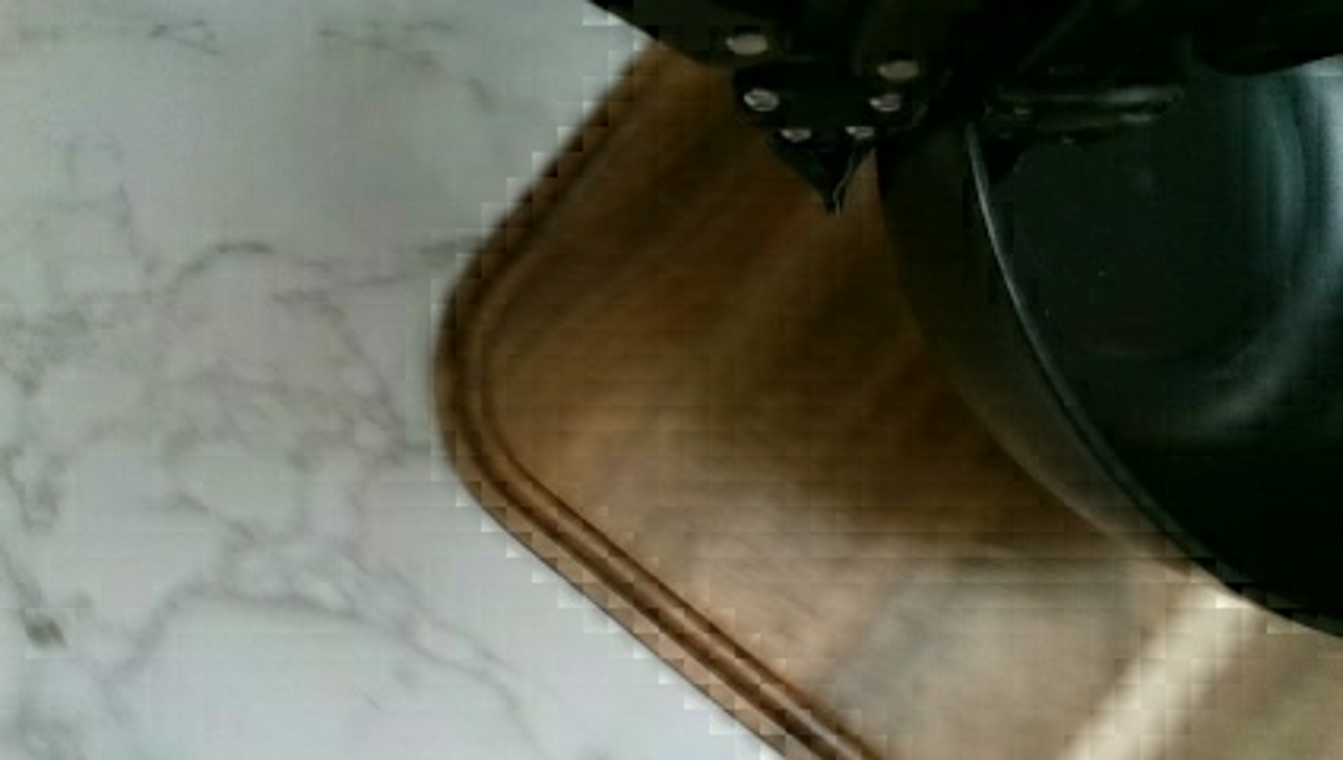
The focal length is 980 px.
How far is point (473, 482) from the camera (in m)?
0.27
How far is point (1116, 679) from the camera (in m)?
0.28
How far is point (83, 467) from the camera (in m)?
0.28
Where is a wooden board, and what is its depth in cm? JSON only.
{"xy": [714, 438], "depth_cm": 27.7}
